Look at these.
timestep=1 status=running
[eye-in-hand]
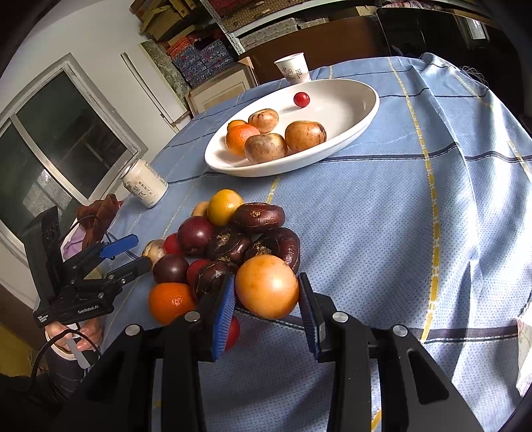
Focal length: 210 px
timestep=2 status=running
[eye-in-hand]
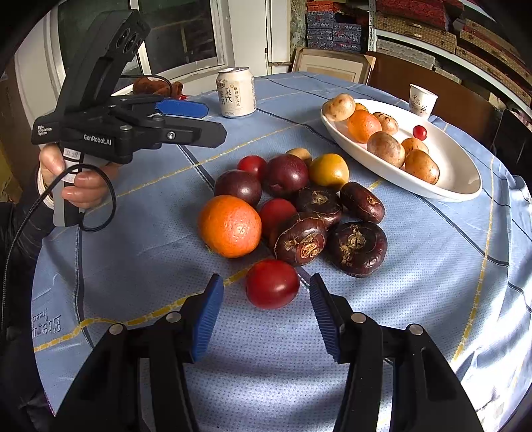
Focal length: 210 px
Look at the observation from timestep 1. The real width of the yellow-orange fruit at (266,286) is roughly 3.8 cm.
